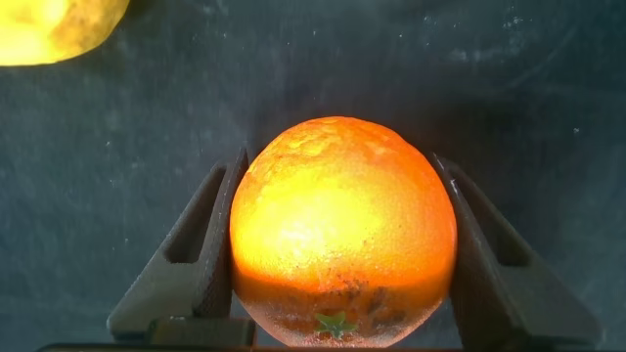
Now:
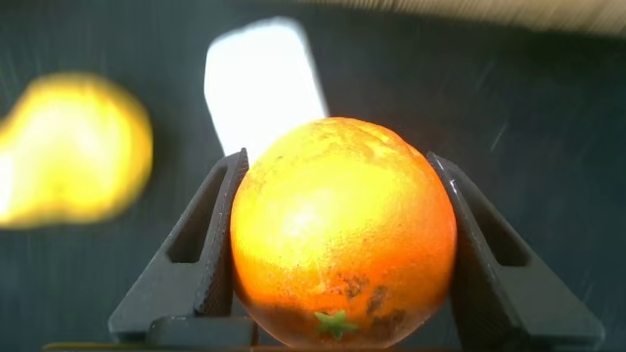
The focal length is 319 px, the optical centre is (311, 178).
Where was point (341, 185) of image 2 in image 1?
moved
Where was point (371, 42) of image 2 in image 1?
out of view
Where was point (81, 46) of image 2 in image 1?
out of view
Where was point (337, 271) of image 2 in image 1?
moved
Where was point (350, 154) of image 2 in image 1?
moved
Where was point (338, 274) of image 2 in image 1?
moved
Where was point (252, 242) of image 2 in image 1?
moved
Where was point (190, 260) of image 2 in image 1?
on the gripper
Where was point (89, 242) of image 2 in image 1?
[65, 133]
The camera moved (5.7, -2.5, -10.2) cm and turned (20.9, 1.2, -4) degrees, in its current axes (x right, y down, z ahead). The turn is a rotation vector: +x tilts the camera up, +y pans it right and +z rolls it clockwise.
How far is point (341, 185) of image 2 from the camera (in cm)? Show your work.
Match in image 1: it moved, so can't triangulate
Depth ≈ 8.4 cm
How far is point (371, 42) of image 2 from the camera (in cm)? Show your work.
Match in image 1: out of view, so can't triangulate
Depth ≈ 19.0 cm
